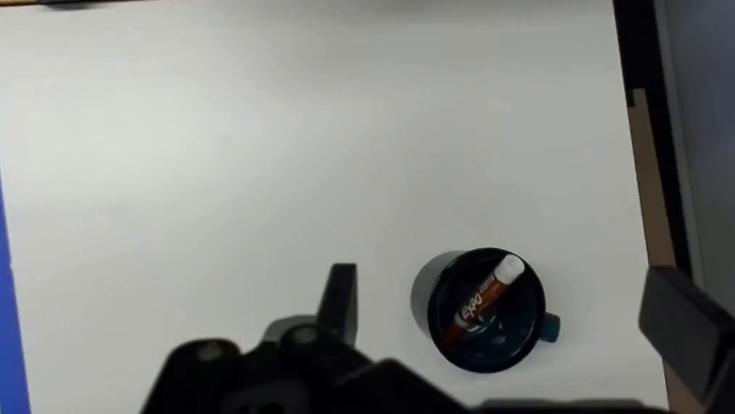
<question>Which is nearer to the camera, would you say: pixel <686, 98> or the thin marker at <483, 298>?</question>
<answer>The thin marker at <483, 298></answer>
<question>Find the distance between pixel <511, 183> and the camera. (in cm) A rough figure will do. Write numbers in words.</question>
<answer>Fifty-four centimetres</answer>
